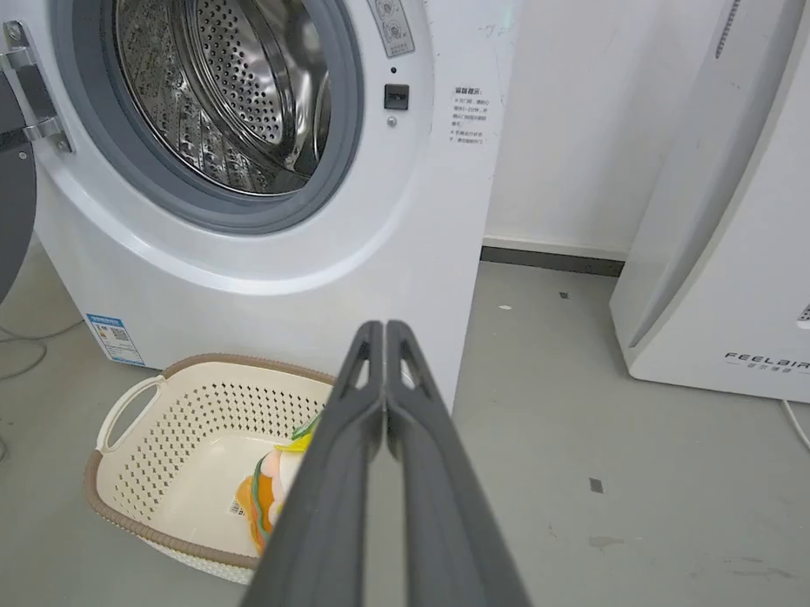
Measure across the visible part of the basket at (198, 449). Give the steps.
Actual size ≈ 25.0 cm
Opposite edges: (156, 548), (238, 357)
Size in pixels = √((238 - 156)² + (548 - 357)²) = 208 px
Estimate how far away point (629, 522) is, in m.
0.567
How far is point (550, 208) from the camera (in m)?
0.933
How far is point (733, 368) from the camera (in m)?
0.673
